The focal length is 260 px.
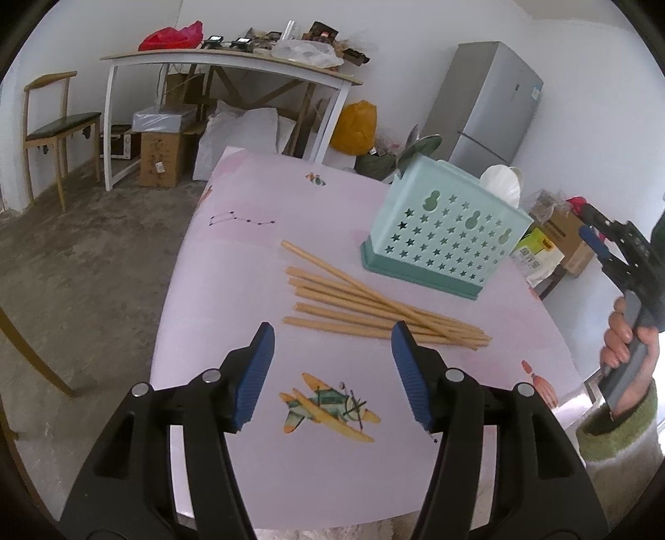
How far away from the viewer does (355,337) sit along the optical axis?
0.21 m

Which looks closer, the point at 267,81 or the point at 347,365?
the point at 347,365

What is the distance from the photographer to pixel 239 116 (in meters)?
1.18

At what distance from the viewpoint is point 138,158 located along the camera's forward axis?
3.913ft

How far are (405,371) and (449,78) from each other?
94.88 inches

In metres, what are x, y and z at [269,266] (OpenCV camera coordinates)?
(-0.062, 0.001, 0.241)

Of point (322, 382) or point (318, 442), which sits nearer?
point (318, 442)

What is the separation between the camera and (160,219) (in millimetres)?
909

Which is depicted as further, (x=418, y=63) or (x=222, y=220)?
(x=418, y=63)

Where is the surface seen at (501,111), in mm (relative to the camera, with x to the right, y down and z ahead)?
(1252, -1157, 1356)

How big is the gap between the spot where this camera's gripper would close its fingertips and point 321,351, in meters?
0.07

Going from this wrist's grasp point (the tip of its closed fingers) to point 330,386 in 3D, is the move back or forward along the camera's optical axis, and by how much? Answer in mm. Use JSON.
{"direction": "forward", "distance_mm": 37}

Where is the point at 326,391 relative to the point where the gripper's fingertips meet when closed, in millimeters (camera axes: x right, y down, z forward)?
(-6, 53, 33)

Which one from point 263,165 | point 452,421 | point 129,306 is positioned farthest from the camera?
point 129,306

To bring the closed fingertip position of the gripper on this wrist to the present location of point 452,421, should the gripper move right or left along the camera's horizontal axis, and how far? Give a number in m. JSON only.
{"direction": "right", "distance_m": 0.033}

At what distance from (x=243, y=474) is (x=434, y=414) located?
0.12 meters

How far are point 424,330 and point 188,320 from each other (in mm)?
214

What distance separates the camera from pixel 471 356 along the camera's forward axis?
23.6 cm

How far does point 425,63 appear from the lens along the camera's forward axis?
1.57 metres

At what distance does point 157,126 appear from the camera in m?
0.86

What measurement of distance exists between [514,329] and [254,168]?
0.50 meters

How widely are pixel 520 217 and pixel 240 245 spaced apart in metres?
0.32

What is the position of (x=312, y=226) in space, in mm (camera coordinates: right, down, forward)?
(-28, -50, 324)

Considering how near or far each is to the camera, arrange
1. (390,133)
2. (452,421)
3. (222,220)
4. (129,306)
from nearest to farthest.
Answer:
(452,421), (222,220), (129,306), (390,133)

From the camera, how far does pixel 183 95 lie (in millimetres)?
1181

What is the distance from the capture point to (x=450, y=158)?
161.8 cm

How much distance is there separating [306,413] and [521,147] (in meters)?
2.38
